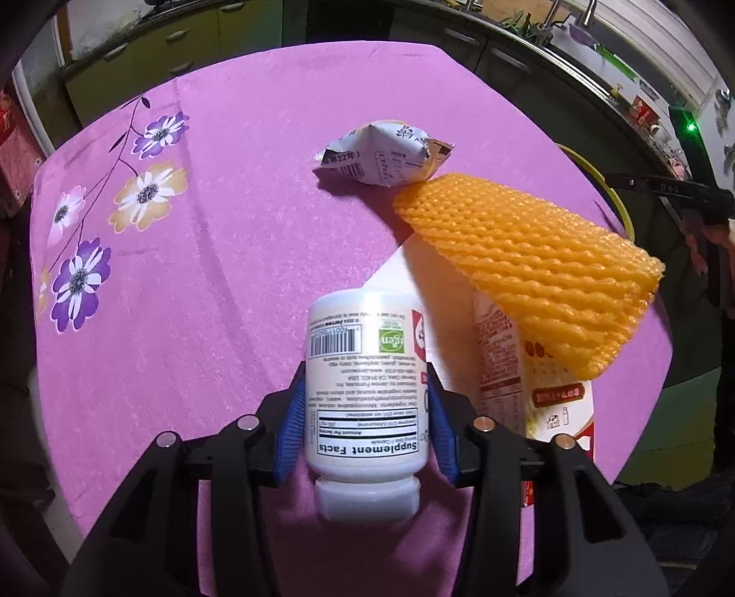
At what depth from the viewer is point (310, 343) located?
0.105 m

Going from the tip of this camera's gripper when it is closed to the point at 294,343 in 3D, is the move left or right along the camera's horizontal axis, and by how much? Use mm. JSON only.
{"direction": "left", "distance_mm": 33}

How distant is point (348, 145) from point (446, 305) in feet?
0.352

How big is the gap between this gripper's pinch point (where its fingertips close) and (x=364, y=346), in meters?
0.041

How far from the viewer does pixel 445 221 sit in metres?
0.125

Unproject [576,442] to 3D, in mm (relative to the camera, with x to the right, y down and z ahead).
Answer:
(65, 44, 61)

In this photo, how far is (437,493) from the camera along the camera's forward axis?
110mm

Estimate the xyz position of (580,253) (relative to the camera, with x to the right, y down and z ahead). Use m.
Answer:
(0.072, -0.016, 0.073)

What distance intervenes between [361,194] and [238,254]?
0.085 m

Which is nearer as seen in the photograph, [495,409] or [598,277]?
[598,277]

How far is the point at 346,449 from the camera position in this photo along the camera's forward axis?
8.3 cm

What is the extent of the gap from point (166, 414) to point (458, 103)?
1.260 ft

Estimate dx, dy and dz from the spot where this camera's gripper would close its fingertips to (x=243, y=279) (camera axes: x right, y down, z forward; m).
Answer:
(-0.063, -0.046, 0.008)

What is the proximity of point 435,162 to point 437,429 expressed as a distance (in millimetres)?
130

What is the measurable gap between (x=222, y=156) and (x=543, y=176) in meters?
0.295

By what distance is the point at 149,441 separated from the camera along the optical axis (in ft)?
0.320

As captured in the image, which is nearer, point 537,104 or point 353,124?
point 353,124

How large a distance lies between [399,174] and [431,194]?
2.2 cm

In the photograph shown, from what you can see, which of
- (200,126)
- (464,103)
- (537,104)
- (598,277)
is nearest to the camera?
(598,277)

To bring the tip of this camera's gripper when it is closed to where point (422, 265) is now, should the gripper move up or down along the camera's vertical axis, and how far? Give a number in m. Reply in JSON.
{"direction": "up", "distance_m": 0.055}

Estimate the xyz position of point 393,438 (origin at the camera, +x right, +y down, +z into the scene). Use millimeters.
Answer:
(9, 45, 85)

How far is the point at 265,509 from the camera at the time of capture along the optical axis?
97 millimetres

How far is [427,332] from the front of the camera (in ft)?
0.463

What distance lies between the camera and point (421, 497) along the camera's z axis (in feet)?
0.355

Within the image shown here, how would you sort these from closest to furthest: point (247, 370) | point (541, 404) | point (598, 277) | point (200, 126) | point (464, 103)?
point (598, 277) < point (541, 404) < point (247, 370) < point (200, 126) < point (464, 103)

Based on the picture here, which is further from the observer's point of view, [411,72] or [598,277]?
[411,72]

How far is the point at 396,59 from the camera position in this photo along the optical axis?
275 millimetres
